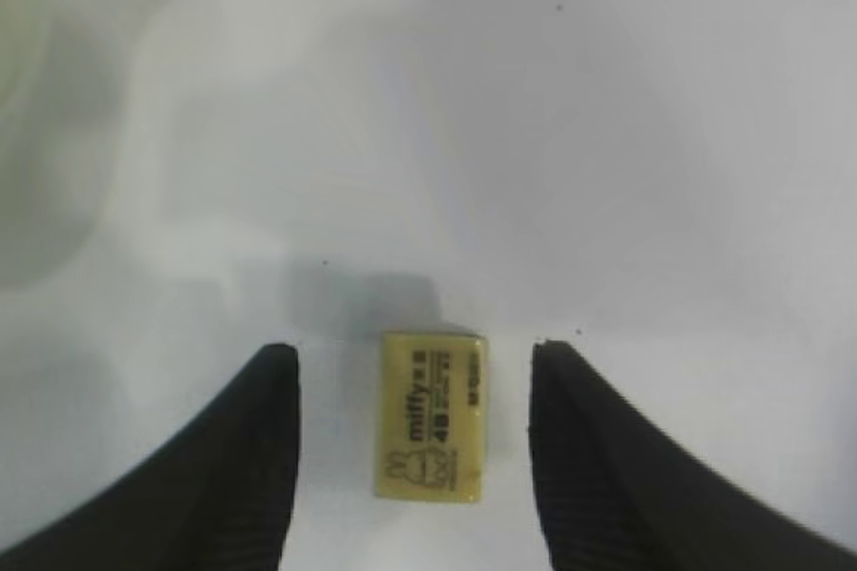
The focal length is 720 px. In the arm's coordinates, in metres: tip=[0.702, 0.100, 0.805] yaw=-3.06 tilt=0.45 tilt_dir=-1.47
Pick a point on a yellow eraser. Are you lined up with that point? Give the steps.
Yellow eraser: at (435, 433)
Where the gripper would land: (416, 372)
Gap right in the picture ~ 0.003 m
Gap up in the picture ~ -0.011 m
Picture right, in the arm's axes = (cos(yaw), sin(yaw)) = (cos(-3.06), sin(-3.06)) = (-0.997, -0.082)
Picture up, in the arm's axes = (-sin(yaw), cos(yaw)) = (0.082, -0.997)
Move = gap right * picture right + gap up * picture up = 0.003 * (-0.997, -0.082) + (-0.011) * (0.082, -0.997) = (-0.004, 0.011) m
New position = tip + move = (0.702, 0.100) + (-0.004, 0.011) = (0.698, 0.111) m
Distance to move = sqrt((-0.004)**2 + 0.011**2) = 0.012 m
Lined up (within 0.02 m)? 0.012 < 0.02, so yes
